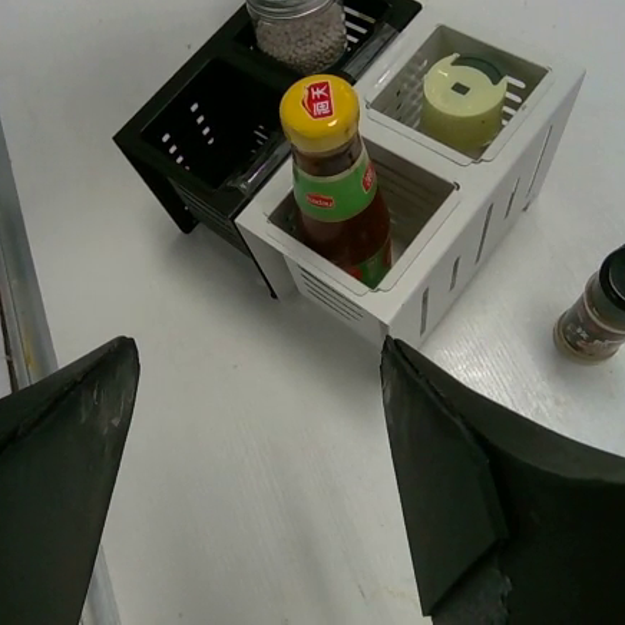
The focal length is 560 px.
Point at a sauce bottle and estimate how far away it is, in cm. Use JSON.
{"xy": [344, 220], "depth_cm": 28.0}
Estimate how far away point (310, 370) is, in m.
0.41
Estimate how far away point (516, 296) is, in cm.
40.2
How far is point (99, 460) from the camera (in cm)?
12.1
